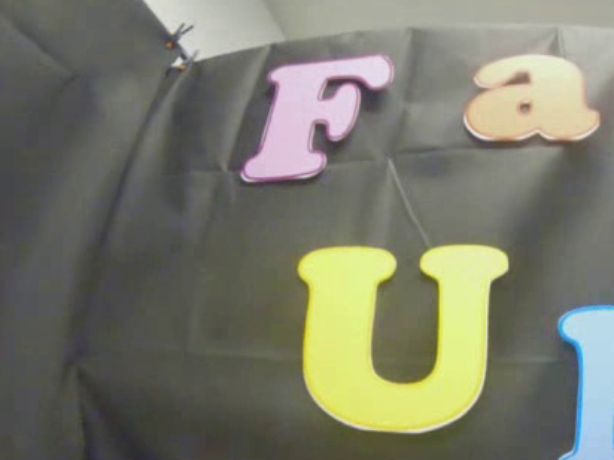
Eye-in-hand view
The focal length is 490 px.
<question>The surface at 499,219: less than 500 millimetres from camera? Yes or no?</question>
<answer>No</answer>
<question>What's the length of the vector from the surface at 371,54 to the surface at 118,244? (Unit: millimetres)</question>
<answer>Around 708 millimetres.</answer>
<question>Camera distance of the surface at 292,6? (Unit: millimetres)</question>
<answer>The camera is 2503 millimetres from the surface at 292,6.</answer>
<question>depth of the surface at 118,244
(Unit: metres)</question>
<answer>That's 1.008 metres.</answer>
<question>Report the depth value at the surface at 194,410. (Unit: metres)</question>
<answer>I'd estimate 0.804 metres.</answer>
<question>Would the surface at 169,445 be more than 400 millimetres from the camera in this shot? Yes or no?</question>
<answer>Yes</answer>
